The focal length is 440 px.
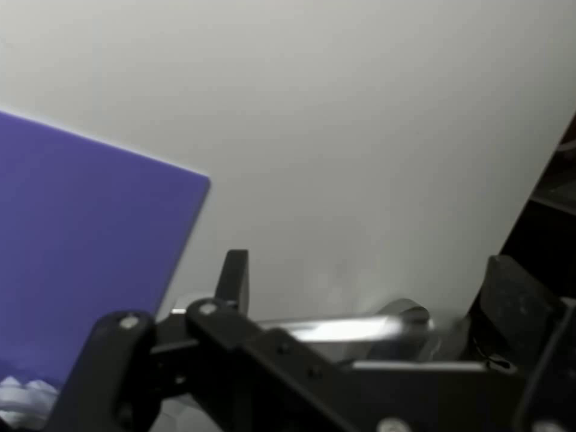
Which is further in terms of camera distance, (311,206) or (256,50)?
(311,206)

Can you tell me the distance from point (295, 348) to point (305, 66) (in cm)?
21.3

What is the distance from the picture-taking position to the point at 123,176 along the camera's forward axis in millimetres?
225

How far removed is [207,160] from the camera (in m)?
0.251

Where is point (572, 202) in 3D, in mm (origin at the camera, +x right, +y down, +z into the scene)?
(1261, -60, 1961)

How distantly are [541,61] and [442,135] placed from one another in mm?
156

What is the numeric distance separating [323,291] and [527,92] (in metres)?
0.295

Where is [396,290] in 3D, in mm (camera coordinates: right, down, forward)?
(106, 73, 430)

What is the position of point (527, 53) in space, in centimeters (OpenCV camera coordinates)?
(22.7, -15.4, 42.0)

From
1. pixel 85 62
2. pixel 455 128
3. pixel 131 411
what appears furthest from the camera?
pixel 455 128

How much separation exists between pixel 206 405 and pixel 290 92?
202 mm

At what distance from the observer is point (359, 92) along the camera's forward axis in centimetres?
30.4

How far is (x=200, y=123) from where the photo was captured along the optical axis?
24.0cm

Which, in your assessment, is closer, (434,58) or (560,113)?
(434,58)

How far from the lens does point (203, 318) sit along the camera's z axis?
0.111 meters

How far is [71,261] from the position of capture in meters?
0.225

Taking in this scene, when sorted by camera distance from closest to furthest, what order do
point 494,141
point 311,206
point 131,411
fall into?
point 131,411 → point 311,206 → point 494,141

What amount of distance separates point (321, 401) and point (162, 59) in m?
0.190

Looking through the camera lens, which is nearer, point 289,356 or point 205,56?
point 289,356

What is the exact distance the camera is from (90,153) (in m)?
0.210

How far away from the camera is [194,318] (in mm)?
110

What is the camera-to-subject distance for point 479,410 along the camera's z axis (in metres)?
0.085

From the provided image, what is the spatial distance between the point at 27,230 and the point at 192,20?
12.8cm
